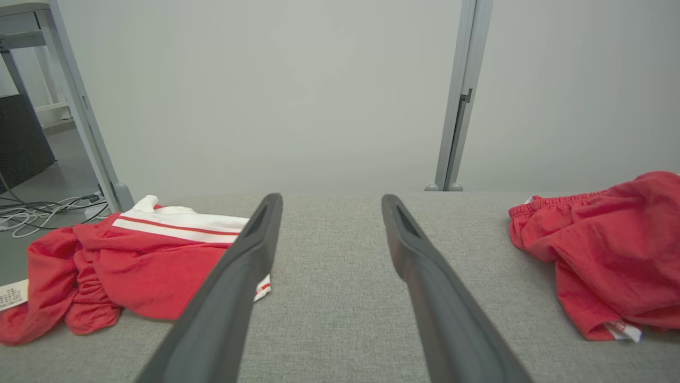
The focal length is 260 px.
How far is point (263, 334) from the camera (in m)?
0.21
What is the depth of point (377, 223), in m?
0.35
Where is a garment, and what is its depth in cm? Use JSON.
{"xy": [605, 232], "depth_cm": 20.2}
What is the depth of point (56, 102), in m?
2.45
